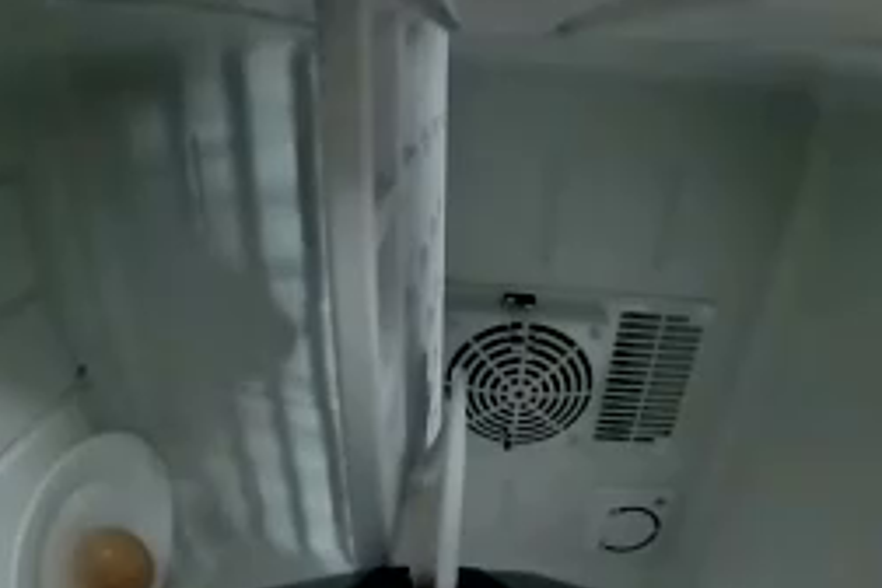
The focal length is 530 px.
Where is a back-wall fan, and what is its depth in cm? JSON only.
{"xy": [523, 383], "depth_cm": 27.8}
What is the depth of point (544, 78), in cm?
21.6
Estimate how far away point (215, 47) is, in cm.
21.5
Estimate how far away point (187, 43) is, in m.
0.214
